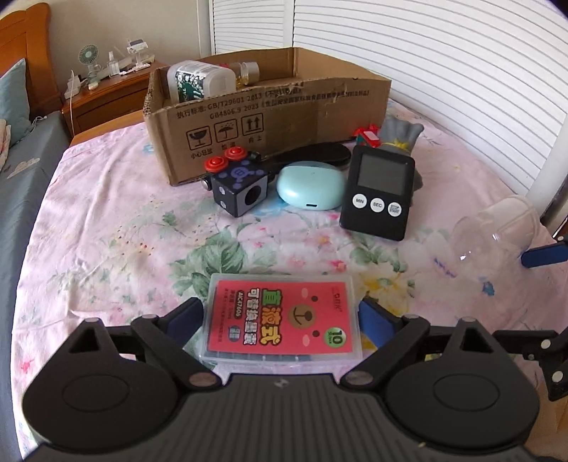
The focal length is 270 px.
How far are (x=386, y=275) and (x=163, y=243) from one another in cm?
16.3

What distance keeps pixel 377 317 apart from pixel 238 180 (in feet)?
0.445

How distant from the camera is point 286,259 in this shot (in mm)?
180

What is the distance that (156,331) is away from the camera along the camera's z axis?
8.2cm

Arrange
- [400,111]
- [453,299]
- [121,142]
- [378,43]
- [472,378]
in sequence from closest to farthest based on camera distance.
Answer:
[472,378] < [453,299] < [121,142] < [400,111] < [378,43]

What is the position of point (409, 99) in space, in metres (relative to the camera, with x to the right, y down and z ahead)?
(0.283, -0.304, 0.471)

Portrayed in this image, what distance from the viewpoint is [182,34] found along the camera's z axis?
105.4 cm

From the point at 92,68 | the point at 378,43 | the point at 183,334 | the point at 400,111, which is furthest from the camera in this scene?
the point at 92,68

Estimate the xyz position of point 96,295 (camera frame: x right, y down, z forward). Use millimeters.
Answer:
(-134, 42, 156)

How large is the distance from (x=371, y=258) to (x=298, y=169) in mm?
92

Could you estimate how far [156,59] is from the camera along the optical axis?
3.525 ft

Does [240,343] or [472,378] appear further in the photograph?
[240,343]

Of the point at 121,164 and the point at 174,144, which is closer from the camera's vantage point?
the point at 174,144

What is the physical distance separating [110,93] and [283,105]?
0.975m

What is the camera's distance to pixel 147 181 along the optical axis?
23.9 centimetres

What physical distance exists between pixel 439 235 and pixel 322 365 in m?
0.147

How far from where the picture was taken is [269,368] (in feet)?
0.433

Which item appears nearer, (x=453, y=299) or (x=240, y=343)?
(x=240, y=343)

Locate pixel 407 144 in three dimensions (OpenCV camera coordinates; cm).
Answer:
(10.9, -8.0, 19.8)

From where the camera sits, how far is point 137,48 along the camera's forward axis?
31.81 inches

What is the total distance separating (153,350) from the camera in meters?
0.070

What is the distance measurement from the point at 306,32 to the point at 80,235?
767mm

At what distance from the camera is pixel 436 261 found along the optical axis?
17.8 centimetres
